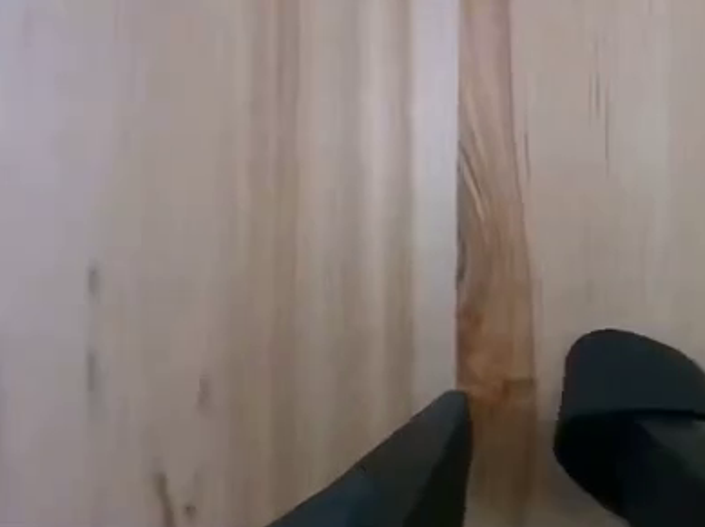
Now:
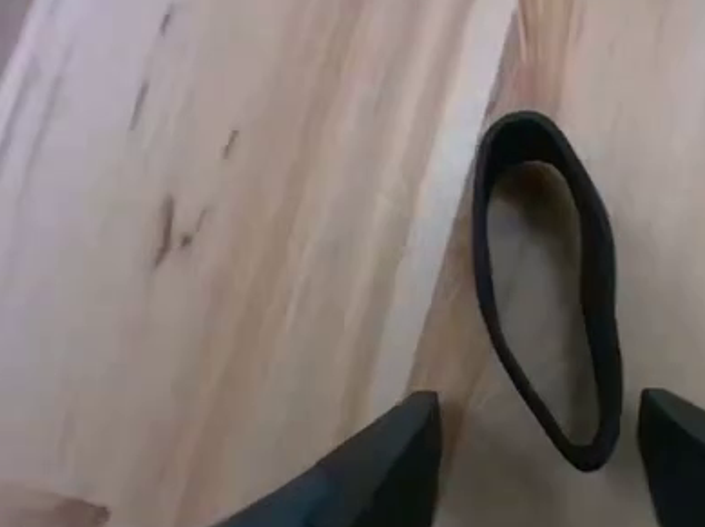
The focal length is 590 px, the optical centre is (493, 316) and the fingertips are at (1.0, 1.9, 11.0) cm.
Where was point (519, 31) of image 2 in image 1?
[468, 184]
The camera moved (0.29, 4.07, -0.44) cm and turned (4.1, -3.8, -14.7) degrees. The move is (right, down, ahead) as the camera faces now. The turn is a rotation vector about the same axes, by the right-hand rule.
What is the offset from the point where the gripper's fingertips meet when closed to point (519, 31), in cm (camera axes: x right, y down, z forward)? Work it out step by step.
Match in image 1: (468, 184)
Lens distortion: small
Without the rotation = (468, 184) rotated by (-4.1, 3.8, 14.7) degrees = (535, 230)
Disparity in y = 230 - 31 = 199 px
Pixels from centre = 230 - 316 = -86 px
Depth = (focal length * move down - pixels from centre * move ahead) / disparity = (590 * 4.07 - (-86) * (-0.44)) / 199 = (2401.3 - 37.84) / 199 = 2363.46 / 199 = 11.9 cm
Right of the camera = (x - centre x) * depth / focal length = (519 - 493) * 11.9 / 590 = 0.5 cm
Down from the camera = (y - centre y) * depth / focal length = (31 - 316) * 11.9 / 590 = -5.7 cm
From the fingertips = (right, down, depth) - fingertips = (0.5, -5.7, 11.9) - (1.0, 1.9, 11.0) = (-0.5, -7.6, 0.9) cm
If I closed now, would that point be between the fingertips? no
